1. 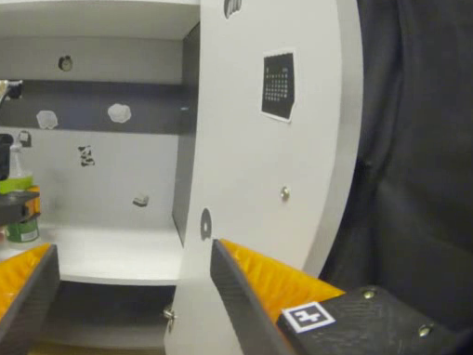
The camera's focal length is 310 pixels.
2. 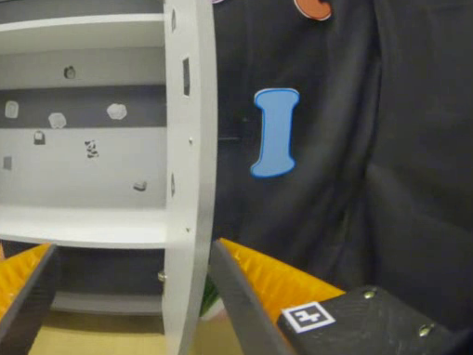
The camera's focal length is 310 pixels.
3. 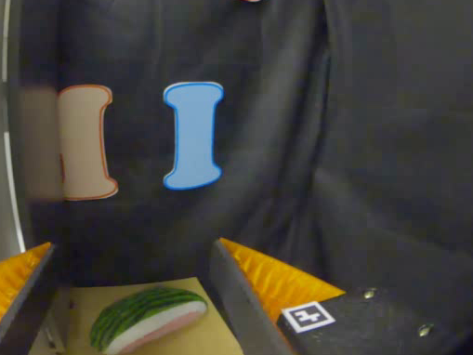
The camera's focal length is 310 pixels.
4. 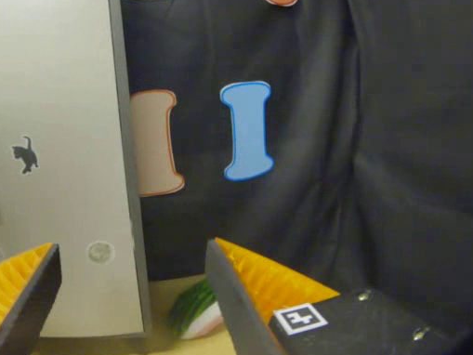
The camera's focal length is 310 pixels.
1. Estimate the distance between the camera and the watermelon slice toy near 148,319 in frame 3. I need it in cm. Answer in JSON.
{"estimate_cm": 54.0}
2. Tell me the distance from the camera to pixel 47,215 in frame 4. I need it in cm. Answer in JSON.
{"estimate_cm": 35.3}
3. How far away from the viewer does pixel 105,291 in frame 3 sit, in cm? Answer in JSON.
{"estimate_cm": 76.2}
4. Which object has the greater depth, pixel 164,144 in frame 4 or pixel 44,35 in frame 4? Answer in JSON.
{"estimate": "pixel 164,144 in frame 4"}
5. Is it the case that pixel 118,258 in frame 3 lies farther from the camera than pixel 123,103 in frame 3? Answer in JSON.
{"estimate": true}
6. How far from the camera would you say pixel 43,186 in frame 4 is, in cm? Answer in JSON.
{"estimate_cm": 34.0}
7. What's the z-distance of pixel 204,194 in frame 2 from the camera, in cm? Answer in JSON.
{"estimate_cm": 24.8}
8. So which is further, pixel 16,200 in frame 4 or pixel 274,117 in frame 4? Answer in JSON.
{"estimate": "pixel 274,117 in frame 4"}
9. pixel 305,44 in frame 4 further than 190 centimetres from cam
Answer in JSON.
{"estimate": false}
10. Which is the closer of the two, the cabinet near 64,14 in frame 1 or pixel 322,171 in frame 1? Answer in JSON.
{"estimate": "pixel 322,171 in frame 1"}
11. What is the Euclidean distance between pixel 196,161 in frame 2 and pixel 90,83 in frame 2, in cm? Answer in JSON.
{"estimate_cm": 56.5}
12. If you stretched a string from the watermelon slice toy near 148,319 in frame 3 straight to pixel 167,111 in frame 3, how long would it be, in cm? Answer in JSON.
{"estimate_cm": 55.2}
